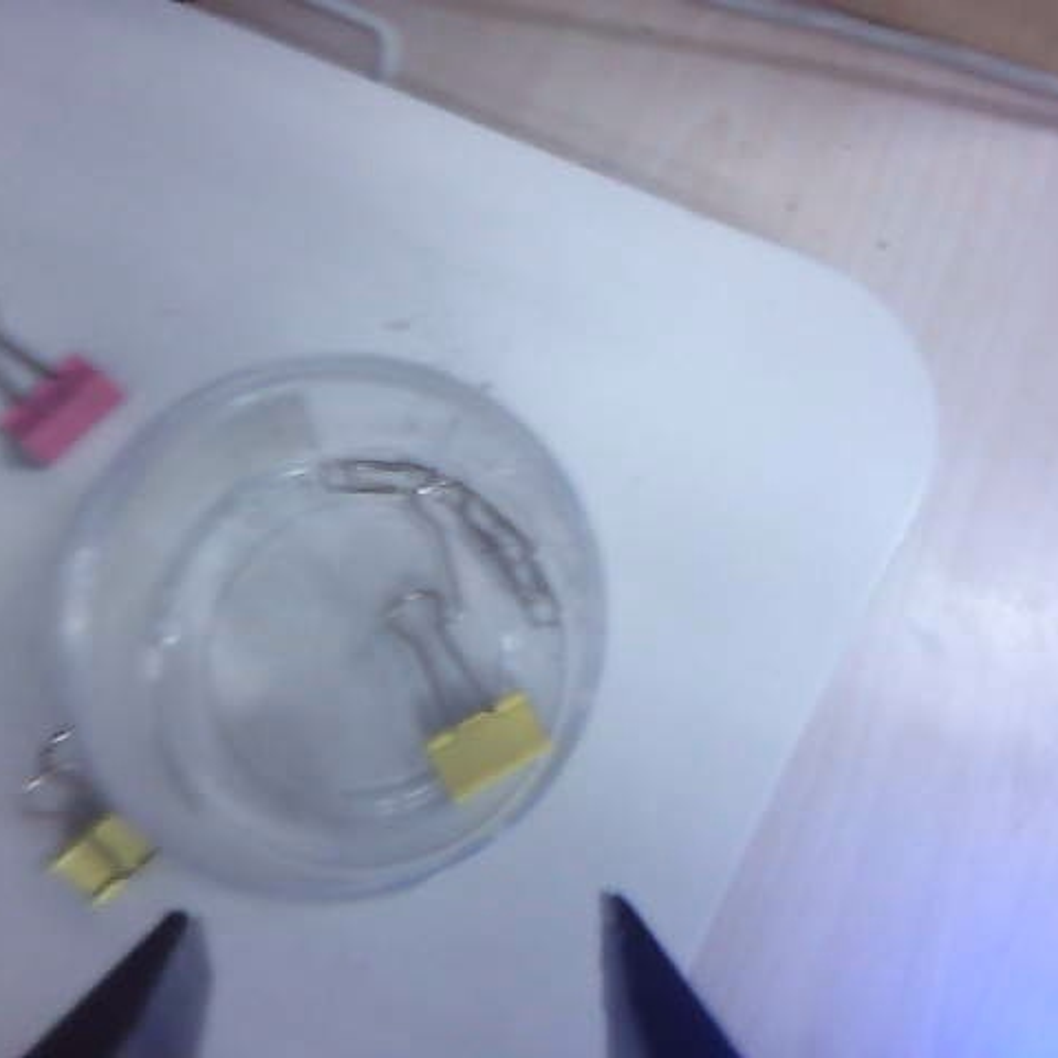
To get the pink clip located at 54,406 over to the yellow clip located at 486,743, would it have to go right or left in the image?
Right.
Relative to where the yellow clip located at 486,743 is in the frame, is the pink clip located at 54,406 up or down?
Up.
In the robot's view, is the yellow clip located at 486,743 wider than 1.4 inches?
No.
